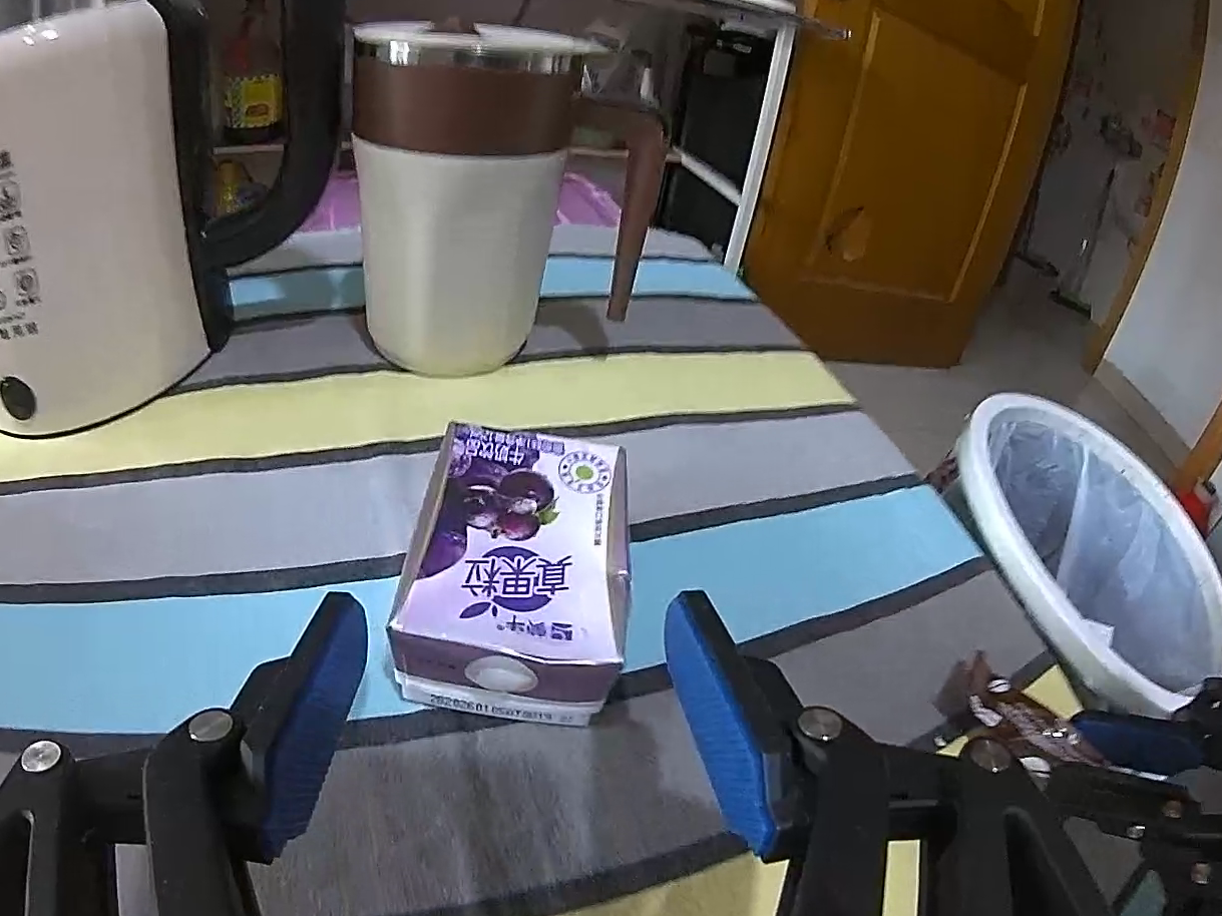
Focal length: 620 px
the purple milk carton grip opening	0.051 m.
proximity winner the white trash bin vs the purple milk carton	The purple milk carton.
